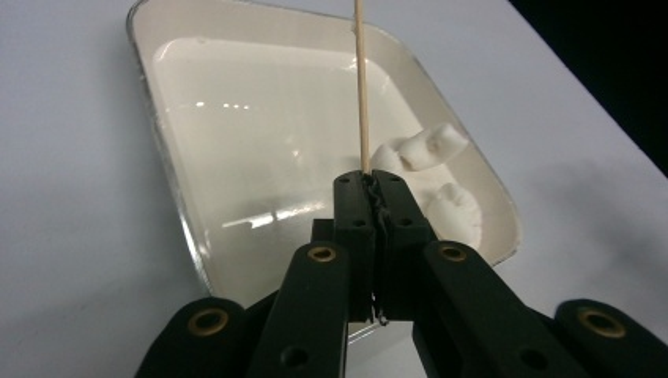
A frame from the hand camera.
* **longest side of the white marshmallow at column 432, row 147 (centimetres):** 2.6
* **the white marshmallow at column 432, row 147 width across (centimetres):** 1.8
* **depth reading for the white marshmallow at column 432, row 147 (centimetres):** 16.1
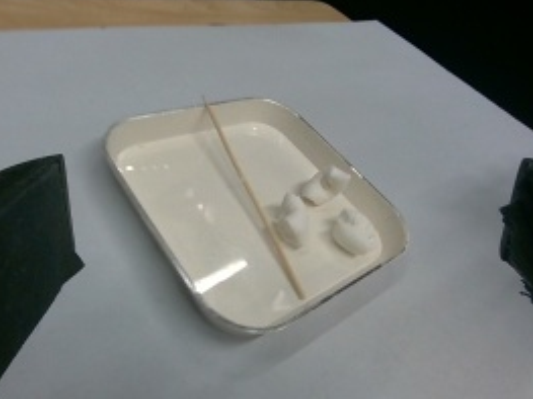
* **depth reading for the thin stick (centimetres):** 27.7
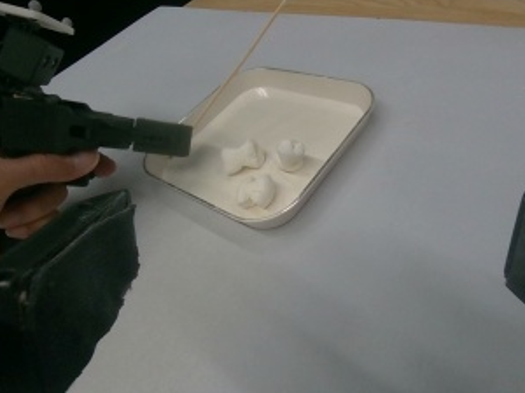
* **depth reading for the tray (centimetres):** 33.9
